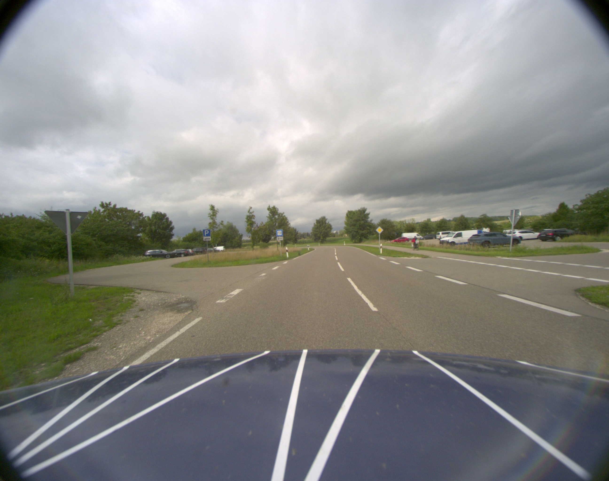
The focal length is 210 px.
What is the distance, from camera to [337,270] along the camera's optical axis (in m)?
11.4

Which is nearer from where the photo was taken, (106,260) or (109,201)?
(106,260)

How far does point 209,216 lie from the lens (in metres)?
21.6

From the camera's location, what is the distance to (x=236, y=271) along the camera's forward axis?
12798 millimetres

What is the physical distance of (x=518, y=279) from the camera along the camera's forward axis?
8182 mm

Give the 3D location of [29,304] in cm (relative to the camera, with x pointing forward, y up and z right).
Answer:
(693, -200, -897)

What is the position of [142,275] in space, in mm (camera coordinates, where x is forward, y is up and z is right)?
(13209, -2030, -10054)

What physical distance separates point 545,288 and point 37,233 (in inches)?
1341

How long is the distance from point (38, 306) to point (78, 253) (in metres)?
21.9

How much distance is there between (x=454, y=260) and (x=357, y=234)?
167 feet

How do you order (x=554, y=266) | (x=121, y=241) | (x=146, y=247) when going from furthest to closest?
1. (x=146, y=247)
2. (x=121, y=241)
3. (x=554, y=266)

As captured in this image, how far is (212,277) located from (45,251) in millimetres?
21346

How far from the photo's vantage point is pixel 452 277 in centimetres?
881

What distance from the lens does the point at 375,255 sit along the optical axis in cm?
2081

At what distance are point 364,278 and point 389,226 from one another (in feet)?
235

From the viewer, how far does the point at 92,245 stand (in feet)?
77.5

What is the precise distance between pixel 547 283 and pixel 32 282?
25.0m

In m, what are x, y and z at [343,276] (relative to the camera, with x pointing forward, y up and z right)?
(9.76, -1.52, 1.73)

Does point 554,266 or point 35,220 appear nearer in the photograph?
point 554,266

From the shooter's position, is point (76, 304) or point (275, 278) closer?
point (76, 304)

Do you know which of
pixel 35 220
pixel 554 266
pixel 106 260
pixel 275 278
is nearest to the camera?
pixel 275 278

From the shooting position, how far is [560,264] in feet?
35.6

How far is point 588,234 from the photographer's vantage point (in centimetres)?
2523
